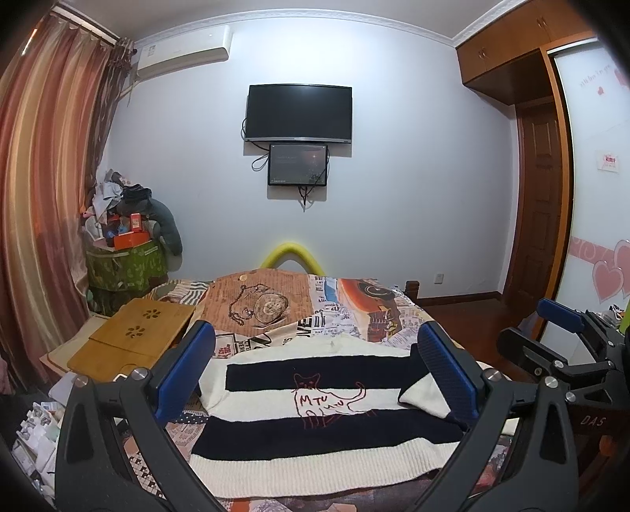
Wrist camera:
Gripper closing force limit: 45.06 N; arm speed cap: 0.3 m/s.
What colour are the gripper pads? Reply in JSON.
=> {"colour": "blue"}
What distance is there between the newspaper-print bedspread at (x=354, y=315) and pixel (x=446, y=236)?
=> ~1.52 m
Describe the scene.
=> This is a bedroom with a striped sweater laid out on a bed covered in a patterned spread, seen between two gripper arms. A screen and an air conditioner are mounted on the pale wall, with a striped curtain on the left. On the right are a wooden door and a white panel decorated with hearts.
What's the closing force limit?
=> 45.06 N
Given 0.7 m, is the navy-and-cream striped knit sweater at (x=327, y=414) nearer the camera than that?
=> yes
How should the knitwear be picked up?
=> Grip a thick fold of the fabric gently and lift slowly so the knit doesn't snag or stretch.
